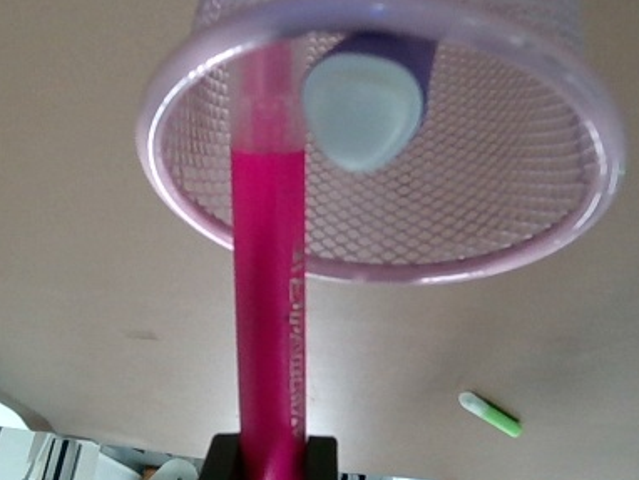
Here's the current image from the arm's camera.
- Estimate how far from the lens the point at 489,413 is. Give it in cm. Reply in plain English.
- The depth of the point at 489,413 is 63.7 centimeters.
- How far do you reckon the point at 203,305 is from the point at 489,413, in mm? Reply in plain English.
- The real-world distance between the point at 203,305 and the point at 489,413 is approximately 327 millimeters.
